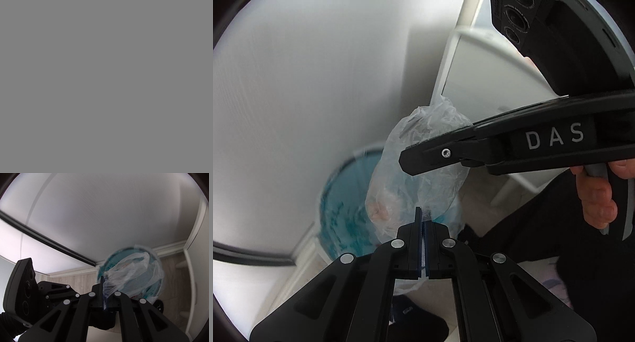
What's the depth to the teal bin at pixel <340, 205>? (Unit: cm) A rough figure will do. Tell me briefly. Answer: About 30 centimetres from the camera.
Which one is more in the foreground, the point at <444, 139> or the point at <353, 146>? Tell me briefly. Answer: The point at <444, 139> is closest.
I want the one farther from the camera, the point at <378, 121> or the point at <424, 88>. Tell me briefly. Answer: I'd go with the point at <424, 88>.
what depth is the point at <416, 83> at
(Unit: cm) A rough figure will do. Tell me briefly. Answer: That's 47 centimetres.
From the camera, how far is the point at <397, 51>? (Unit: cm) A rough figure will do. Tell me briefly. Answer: About 29 centimetres from the camera.
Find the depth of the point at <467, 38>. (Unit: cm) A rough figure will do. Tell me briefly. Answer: Approximately 22 centimetres.
